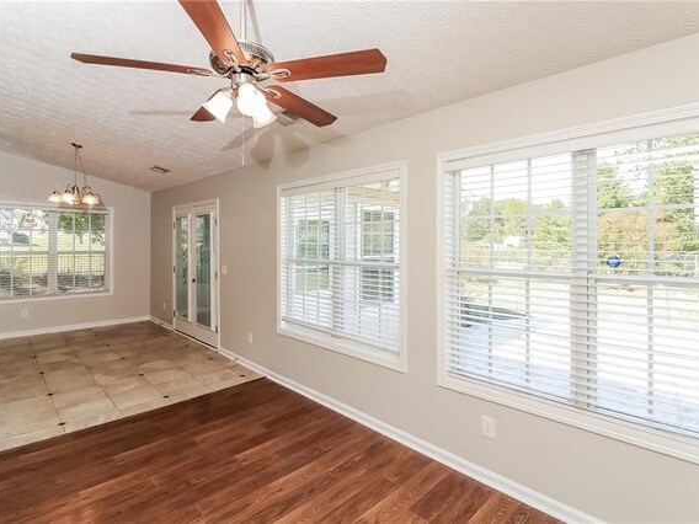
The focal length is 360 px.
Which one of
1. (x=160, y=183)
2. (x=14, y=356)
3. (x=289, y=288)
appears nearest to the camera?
(x=289, y=288)

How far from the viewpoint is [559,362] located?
2.09m

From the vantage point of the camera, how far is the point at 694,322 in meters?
1.69

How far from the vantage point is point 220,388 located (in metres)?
3.85

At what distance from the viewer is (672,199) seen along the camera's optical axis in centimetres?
174

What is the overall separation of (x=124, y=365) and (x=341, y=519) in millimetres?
3691

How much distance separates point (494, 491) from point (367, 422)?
1.11m

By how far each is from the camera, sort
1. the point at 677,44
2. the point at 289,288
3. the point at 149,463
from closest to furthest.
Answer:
the point at 677,44
the point at 149,463
the point at 289,288

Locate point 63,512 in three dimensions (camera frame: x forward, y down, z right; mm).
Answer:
(2061, 1425, -1629)

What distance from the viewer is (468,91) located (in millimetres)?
2278

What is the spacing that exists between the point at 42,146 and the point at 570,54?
6.09 metres

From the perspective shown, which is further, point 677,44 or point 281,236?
point 281,236

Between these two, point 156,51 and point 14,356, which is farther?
point 14,356

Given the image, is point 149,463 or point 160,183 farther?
point 160,183

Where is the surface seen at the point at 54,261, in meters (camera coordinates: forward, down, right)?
(6.11, -0.01, -4.98)

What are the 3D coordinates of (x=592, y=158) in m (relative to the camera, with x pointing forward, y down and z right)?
(1.98, -0.57, 1.34)

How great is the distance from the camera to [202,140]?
3.75 meters

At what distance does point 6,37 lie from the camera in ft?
7.54

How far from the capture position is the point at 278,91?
60.0 inches

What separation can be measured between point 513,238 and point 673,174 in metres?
0.80

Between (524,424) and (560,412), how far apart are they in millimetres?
233

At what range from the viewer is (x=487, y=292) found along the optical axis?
2.37 metres

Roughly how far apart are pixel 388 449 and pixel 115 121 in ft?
12.7
